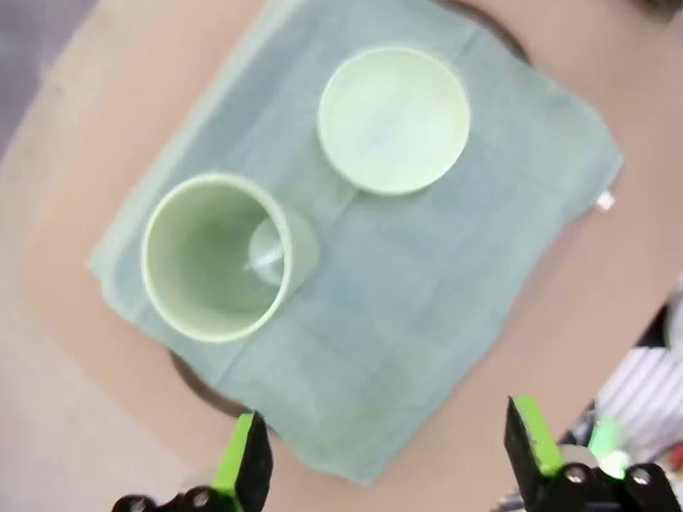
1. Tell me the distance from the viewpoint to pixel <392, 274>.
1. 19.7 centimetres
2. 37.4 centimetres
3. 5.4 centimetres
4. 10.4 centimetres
2. 37.4 centimetres
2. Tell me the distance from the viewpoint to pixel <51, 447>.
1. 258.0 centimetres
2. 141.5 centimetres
2. 141.5 centimetres
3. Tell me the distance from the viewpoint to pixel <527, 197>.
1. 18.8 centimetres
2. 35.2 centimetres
2. 35.2 centimetres
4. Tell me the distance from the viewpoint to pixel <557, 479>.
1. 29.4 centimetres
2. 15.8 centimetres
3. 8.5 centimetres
3. 8.5 centimetres
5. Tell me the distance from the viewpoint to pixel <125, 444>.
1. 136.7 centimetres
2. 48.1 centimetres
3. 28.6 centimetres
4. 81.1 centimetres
1. 136.7 centimetres
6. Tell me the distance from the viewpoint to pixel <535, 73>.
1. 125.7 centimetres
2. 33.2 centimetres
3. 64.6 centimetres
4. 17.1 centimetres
2. 33.2 centimetres
